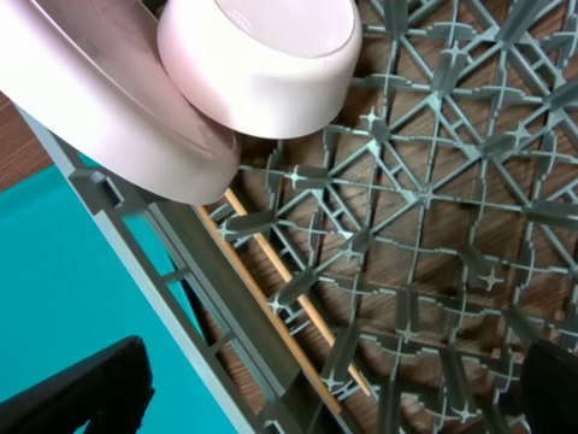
* **axial distance tip to the bowl near (259, 60):** 13 centimeters
* **axial distance tip to the plate near (98, 110):** 6 centimeters
* **offset from gripper axis to the bowl near (259, 60):** left: 4 centimeters, up: 6 centimeters
